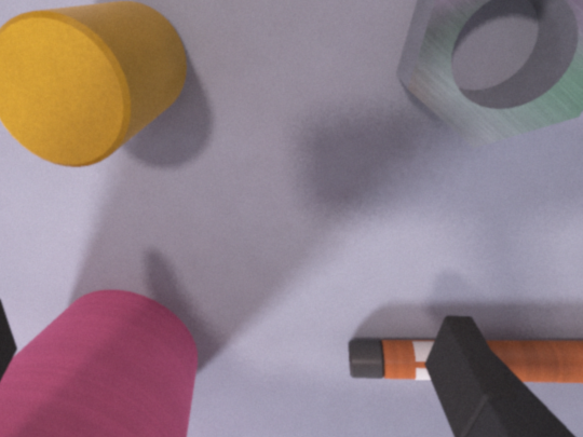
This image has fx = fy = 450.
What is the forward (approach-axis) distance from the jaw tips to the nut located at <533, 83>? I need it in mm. About 40 millimeters.
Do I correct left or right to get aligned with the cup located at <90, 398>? Left.
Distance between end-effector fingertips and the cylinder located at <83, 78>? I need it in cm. About 6 centimeters.
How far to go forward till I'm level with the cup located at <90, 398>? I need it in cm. About 1 centimeter.
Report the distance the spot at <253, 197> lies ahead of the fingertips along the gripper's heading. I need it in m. About 0.06 meters.
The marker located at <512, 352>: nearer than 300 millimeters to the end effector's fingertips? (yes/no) Yes.
